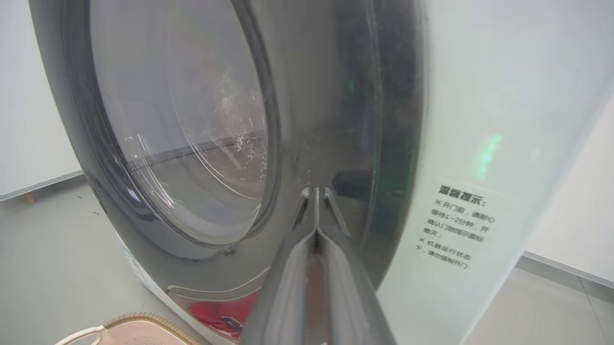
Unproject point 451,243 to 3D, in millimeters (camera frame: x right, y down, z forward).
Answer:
(86, 31, 139)

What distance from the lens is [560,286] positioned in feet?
2.202

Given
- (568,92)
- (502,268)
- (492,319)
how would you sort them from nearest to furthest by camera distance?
(568,92) < (502,268) < (492,319)

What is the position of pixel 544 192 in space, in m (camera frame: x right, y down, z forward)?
(0.116, 0.001, 0.111)

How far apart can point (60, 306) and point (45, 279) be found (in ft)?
0.429

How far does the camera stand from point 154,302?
21.31 inches

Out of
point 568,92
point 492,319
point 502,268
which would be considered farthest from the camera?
point 492,319

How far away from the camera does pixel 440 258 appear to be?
14.5cm

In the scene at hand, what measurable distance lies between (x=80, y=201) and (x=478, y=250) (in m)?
1.275

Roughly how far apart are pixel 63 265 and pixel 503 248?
37.39 inches

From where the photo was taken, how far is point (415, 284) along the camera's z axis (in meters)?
0.159

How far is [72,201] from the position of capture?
35.68 inches

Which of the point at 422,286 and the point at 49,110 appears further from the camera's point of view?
the point at 49,110

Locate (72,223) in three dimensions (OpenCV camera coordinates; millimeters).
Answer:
(-811, 111, 791)

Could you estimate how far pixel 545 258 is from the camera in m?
0.661

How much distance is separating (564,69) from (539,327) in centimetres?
75.7

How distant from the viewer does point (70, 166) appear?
0.876 m

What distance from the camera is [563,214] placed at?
0.600 meters

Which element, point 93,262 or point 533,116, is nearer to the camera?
point 533,116

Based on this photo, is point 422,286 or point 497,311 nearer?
point 422,286

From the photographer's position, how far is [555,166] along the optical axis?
0.346 feet

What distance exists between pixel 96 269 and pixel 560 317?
4.083ft

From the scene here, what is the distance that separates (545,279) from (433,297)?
0.876m
